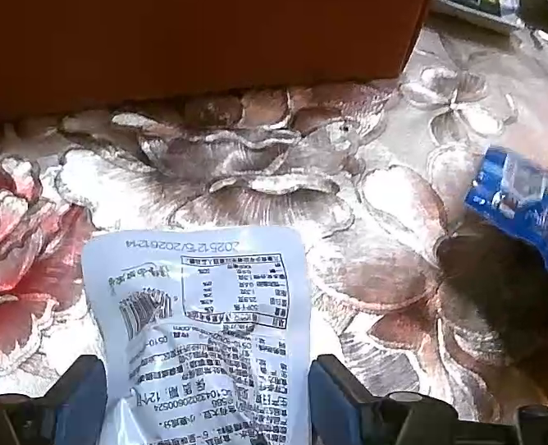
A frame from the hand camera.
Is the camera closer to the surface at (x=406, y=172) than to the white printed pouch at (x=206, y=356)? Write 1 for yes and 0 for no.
0
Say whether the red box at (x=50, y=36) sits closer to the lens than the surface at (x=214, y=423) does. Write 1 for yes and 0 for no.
0
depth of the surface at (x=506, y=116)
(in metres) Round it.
About 0.25m
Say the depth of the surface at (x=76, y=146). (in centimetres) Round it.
About 21cm
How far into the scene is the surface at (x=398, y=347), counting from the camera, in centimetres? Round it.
About 19cm
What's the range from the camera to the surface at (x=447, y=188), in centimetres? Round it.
About 22cm
